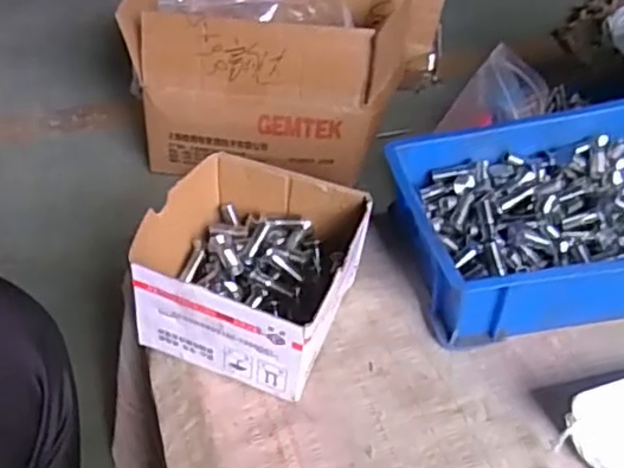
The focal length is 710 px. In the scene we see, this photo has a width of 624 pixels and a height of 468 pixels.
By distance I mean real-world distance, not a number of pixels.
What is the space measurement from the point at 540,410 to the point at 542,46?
1.333 metres

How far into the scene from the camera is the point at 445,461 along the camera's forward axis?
46.6 cm

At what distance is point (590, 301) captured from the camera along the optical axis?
0.541m

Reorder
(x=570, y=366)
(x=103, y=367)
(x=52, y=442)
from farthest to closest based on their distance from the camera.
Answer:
(x=103, y=367), (x=570, y=366), (x=52, y=442)

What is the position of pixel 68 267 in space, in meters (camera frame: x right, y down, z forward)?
(-0.377, 0.051, 1.069)

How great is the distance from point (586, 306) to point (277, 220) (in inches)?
9.46

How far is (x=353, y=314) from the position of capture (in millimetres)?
561

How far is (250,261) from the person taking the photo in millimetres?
533

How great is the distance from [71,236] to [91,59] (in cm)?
49.4

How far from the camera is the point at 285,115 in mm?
1094

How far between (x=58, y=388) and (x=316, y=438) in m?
0.173

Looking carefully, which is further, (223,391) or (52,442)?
(223,391)

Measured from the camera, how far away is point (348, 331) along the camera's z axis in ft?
1.802

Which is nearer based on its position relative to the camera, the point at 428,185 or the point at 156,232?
the point at 156,232

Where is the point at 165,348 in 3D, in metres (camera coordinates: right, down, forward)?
(-0.107, 0.084, 0.508)

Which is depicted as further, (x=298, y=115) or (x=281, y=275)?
(x=298, y=115)

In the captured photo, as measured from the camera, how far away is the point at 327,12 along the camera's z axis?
1.223 meters

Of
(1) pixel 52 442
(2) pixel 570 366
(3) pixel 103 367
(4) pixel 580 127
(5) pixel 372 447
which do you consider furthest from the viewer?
(3) pixel 103 367

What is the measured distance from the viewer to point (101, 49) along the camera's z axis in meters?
1.456

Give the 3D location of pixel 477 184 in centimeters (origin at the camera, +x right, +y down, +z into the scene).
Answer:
(13.6, -4.1, 60.4)

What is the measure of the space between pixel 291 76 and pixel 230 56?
0.096 meters

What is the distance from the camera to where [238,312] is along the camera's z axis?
44.8 cm

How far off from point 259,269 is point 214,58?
2.005 feet
